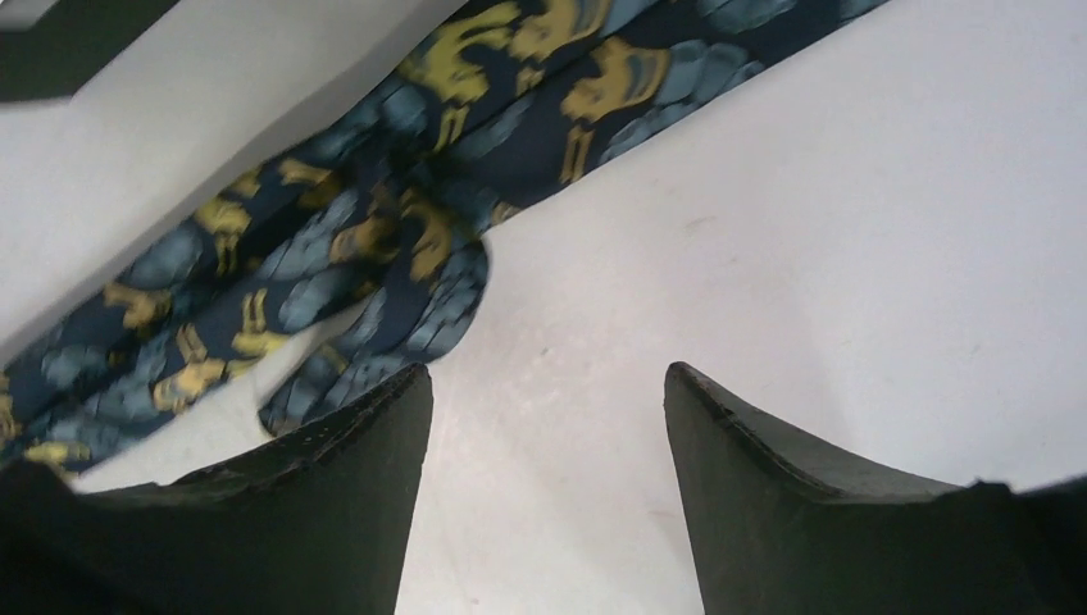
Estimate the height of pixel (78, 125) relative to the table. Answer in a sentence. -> Its height is 0.0 inches.
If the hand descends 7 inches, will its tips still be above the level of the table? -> No
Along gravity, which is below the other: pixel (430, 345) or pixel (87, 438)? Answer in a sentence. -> Pixel (87, 438) is lower.
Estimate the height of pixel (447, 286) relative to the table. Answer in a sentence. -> It's 1.6 inches up.
